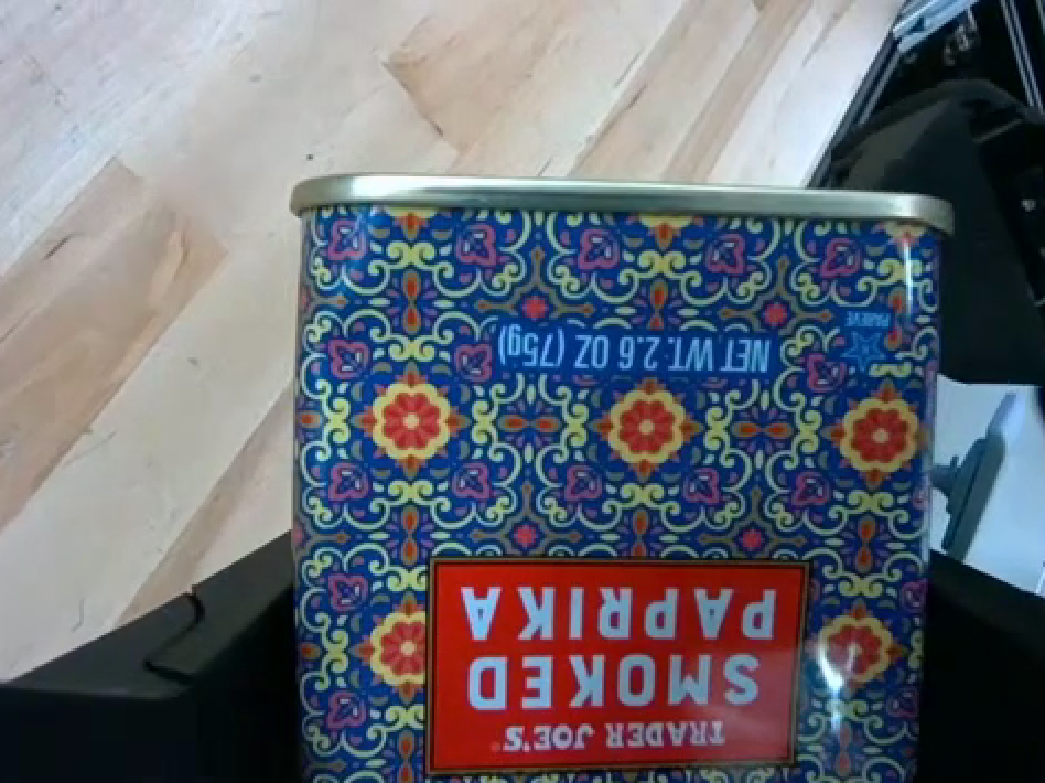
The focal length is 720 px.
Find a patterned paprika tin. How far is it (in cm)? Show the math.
Position in the image: (622, 477)
Endpoints: (296, 484), (927, 484)
Size in the image = 927 - 296 = 631 px
Actual size ≈ 6.1 cm
Depth = focal length × actual size / size in the image = 720 × 6.1 / 631 = 7.0 cm
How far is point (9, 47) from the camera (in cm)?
20.1
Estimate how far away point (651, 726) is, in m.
0.070
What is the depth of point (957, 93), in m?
0.146
